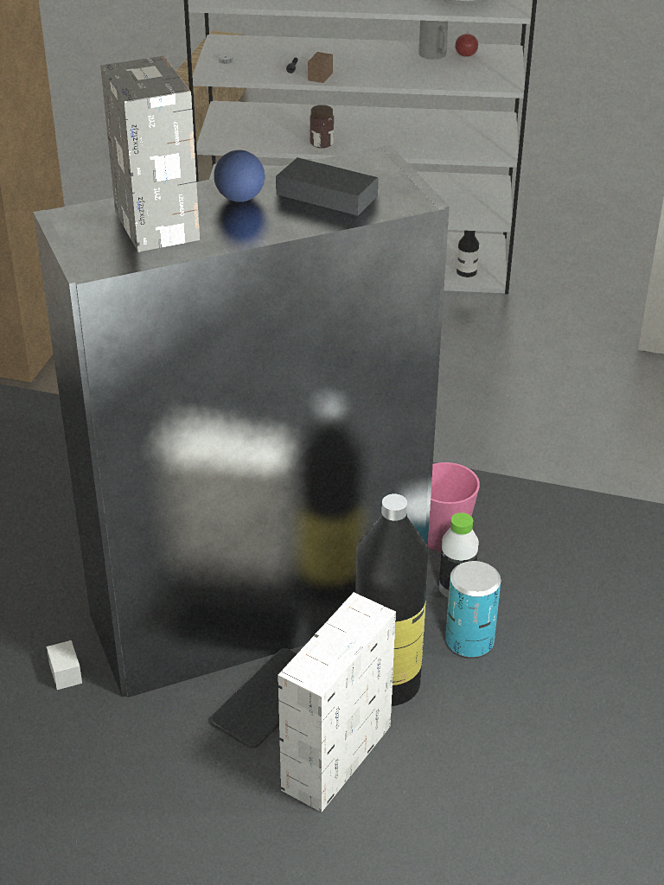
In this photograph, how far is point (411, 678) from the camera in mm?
1833

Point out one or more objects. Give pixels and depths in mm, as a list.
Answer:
- box [335,700]: 1630 mm
- block [64,665]: 1857 mm

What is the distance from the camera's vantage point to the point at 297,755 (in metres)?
1.681

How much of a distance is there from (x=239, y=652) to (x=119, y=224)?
0.621m

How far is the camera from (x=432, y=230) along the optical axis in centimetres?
160.3

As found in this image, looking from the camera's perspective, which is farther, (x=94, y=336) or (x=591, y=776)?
(x=591, y=776)

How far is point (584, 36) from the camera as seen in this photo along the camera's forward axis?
17.279 ft

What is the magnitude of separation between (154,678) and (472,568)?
43.9cm

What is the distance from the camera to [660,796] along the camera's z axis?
5.709ft

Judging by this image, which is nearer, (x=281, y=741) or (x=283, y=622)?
(x=281, y=741)

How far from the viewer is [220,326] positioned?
61.70 inches

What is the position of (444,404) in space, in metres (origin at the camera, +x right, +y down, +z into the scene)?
(0.276, -0.092, 3.498)

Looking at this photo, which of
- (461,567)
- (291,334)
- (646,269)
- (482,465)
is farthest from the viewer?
(646,269)

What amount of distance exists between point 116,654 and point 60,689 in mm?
112

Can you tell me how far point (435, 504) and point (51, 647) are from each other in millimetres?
561

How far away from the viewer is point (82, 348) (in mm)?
1519

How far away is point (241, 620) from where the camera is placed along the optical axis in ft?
6.093

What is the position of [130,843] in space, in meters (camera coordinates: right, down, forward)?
(-0.236, 0.472, 1.682)
